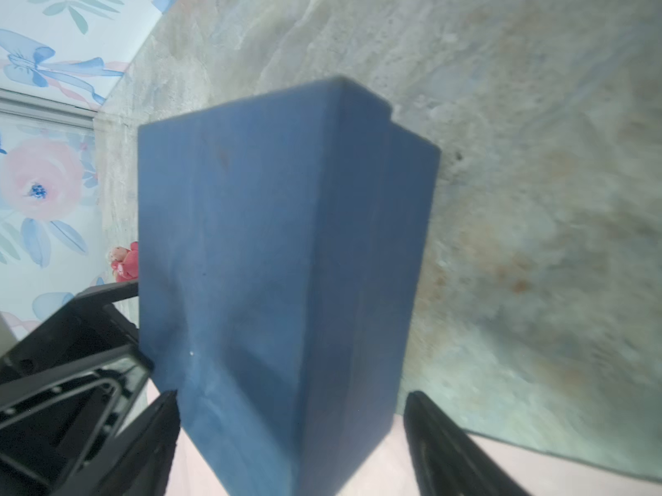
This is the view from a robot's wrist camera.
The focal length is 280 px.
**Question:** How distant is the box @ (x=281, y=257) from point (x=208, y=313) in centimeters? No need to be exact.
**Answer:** 5

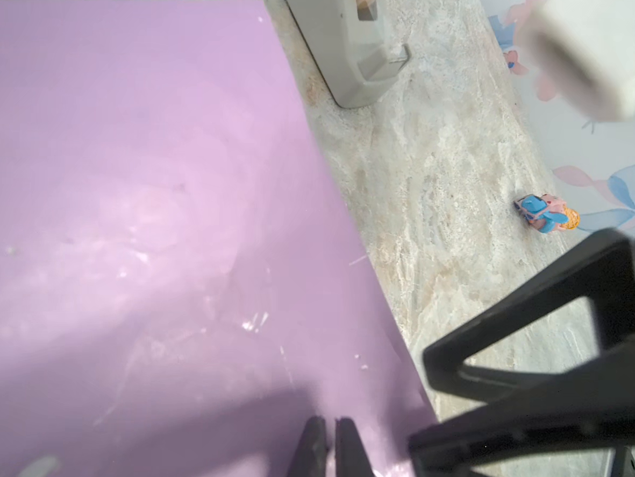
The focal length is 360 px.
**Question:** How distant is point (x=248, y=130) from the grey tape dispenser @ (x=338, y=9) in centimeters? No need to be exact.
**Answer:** 18

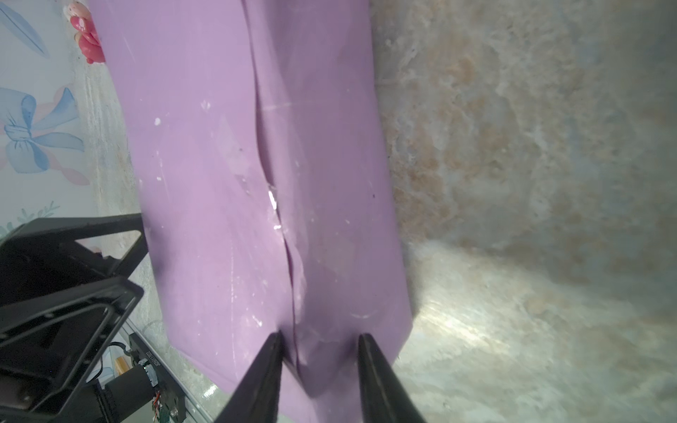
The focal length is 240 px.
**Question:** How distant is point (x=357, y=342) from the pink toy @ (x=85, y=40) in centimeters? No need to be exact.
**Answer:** 43

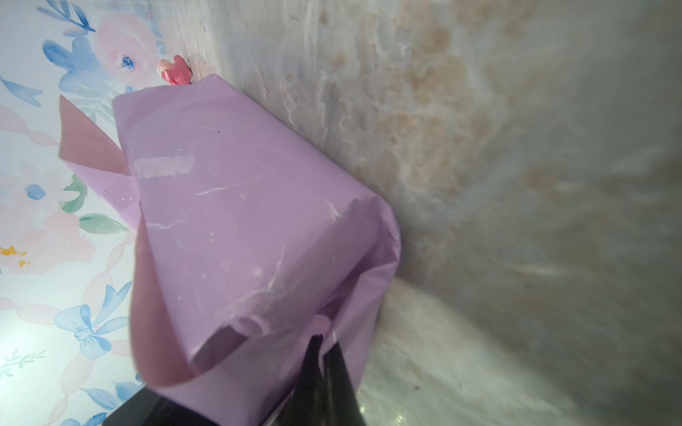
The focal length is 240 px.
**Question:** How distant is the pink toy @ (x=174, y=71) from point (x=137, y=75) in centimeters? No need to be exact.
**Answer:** 35

